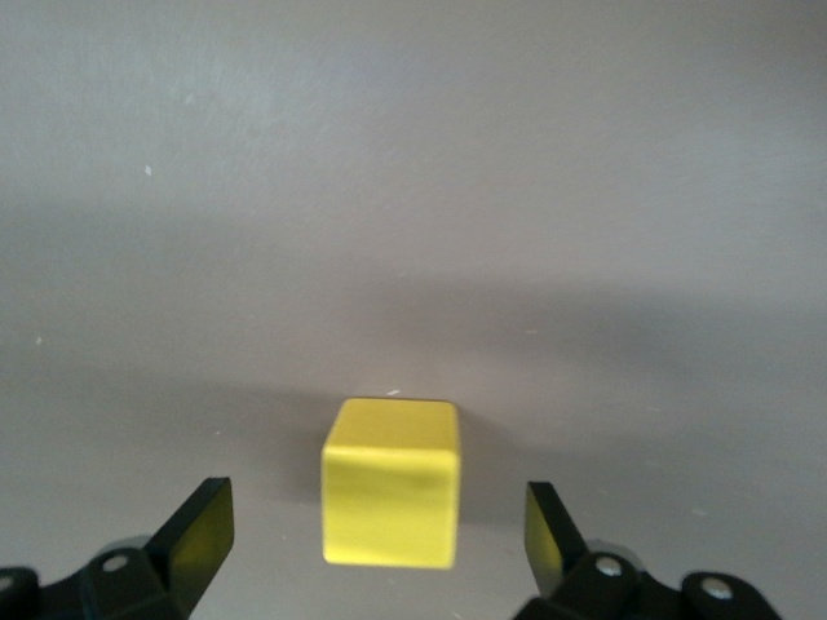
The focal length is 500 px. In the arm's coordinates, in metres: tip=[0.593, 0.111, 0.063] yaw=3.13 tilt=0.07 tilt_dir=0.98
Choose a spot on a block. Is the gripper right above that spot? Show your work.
Block: at (393, 481)
Spot straight below the gripper: (388, 470)
Offset right in the image ≈ 0.002 m
Offset up in the image ≈ -0.004 m
Image right, in the arm's axes = (cos(yaw), sin(yaw)) = (cos(3.13), sin(3.13)) = (-1.000, 0.012)
Image up, in the arm's axes = (-sin(yaw), cos(yaw)) = (-0.012, -1.000)
Move = offset right × image right + offset up × image up = 0.002 × (-1.000, 0.012) + (-0.004) × (-0.012, -1.000) = (-0.002, 0.004) m
New position = tip + move = (0.593, 0.111) + (-0.002, 0.004) = (0.591, 0.115) m
Distance to move = √((-0.002)² + 0.004²) = 0.004 m
Lined up (within 0.02 m)? 0.004 < 0.02, so yes
